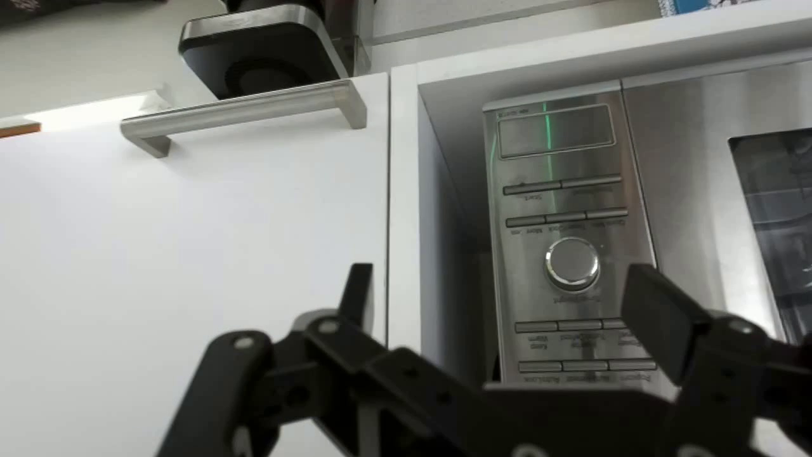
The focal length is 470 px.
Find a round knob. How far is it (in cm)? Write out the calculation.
Location: (571, 259)
Endpoints: (544, 264), (599, 264)
Size in the image = 599 - 544 = 55 px
Physical size: about 2.8 cm
Distance from the camera = focal length * physical size / size in the image = 470 * 2.8 / 55 = 23.9 cm
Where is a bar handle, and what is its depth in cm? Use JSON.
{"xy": [333, 94], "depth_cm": 29.5}
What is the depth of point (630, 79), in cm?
29.5
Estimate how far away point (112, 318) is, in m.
0.314
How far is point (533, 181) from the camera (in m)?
0.287
